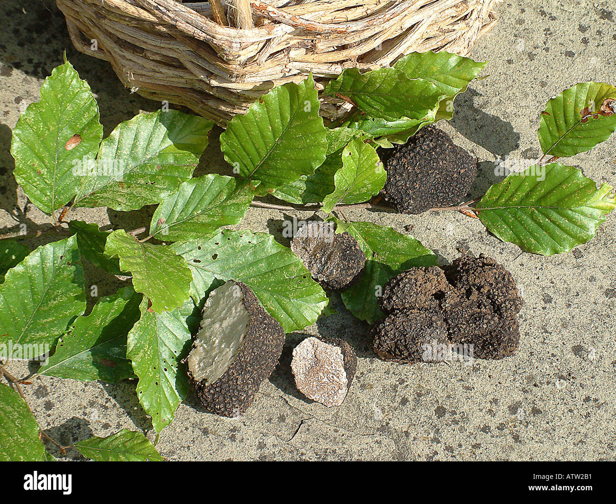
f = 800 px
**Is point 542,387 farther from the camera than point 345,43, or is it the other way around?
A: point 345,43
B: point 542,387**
B

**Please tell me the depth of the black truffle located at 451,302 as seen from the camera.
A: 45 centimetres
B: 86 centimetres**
A

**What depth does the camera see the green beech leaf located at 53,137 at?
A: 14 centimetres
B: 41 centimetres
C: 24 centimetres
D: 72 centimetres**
B

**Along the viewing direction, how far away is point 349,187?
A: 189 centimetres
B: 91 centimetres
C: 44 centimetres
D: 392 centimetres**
C

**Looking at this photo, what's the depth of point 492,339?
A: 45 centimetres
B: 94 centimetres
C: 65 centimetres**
A

